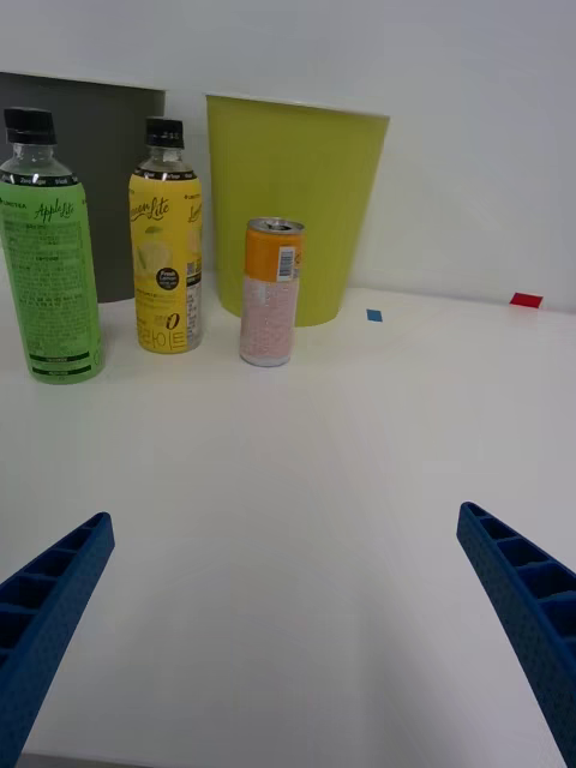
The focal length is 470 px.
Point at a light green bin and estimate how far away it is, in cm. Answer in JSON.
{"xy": [295, 205], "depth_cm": 47.7}
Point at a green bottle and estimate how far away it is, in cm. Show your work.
Pixel: (49, 258)
Endpoints: (30, 108), (62, 383)
Span in pixels = sqrt((62 - 30)^2 + (383 - 108)^2) = 277 px
True span: about 20.7 cm
Depth = focal length * true span / span in pixels = 470 * 20.7 / 277 = 35.1 cm
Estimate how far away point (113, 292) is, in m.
0.562
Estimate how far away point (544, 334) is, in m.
0.619
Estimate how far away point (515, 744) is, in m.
0.207
